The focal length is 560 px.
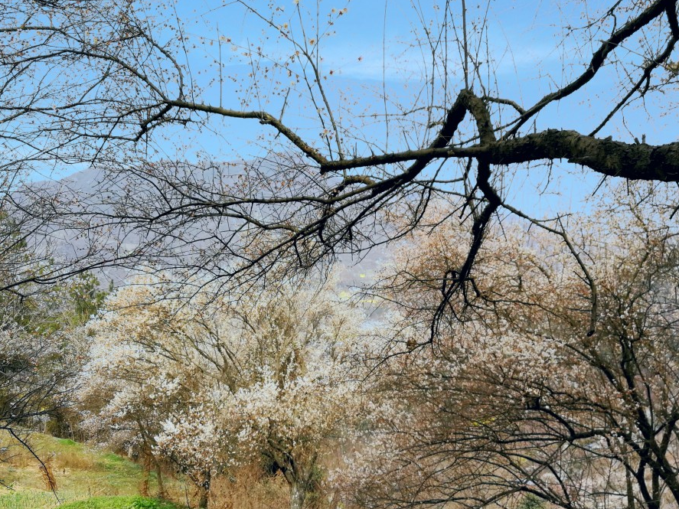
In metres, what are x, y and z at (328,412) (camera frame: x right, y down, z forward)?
(-0.23, 3.06, 11.00)

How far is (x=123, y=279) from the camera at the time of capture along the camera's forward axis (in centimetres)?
340

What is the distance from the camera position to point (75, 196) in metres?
3.44

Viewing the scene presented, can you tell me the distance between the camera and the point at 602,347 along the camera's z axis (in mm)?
7662

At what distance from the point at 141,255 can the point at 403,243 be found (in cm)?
1197

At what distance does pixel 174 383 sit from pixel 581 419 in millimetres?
8988

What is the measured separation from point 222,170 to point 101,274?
3.83 ft

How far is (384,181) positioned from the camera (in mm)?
3105

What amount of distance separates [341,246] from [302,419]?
7.92 meters

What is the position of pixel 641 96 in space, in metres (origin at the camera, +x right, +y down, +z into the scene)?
(1.77, -0.93, 3.33)

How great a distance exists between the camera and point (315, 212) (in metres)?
3.63

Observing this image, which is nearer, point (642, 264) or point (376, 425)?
point (642, 264)

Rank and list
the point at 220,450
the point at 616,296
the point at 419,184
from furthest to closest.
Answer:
the point at 220,450, the point at 616,296, the point at 419,184

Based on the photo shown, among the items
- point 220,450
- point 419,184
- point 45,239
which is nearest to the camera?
point 419,184

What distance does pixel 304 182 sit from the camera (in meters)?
3.30

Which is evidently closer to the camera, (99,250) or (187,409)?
(99,250)

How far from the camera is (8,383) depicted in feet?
19.1

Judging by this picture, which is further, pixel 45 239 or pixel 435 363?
pixel 435 363

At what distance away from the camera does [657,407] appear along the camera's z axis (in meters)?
7.26

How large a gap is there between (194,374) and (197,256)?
11073mm

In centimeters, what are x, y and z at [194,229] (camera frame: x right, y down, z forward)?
(-86, -15, 329)

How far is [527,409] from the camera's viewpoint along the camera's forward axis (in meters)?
5.52

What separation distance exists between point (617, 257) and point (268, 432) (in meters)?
7.12
